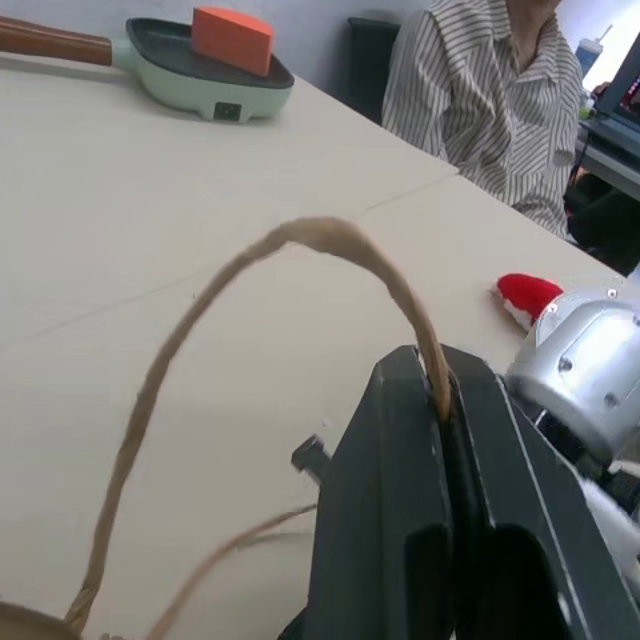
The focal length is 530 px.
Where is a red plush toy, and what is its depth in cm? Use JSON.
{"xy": [523, 294], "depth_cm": 44.5}
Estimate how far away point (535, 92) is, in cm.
100.1
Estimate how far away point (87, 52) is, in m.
0.54
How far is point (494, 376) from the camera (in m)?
0.08
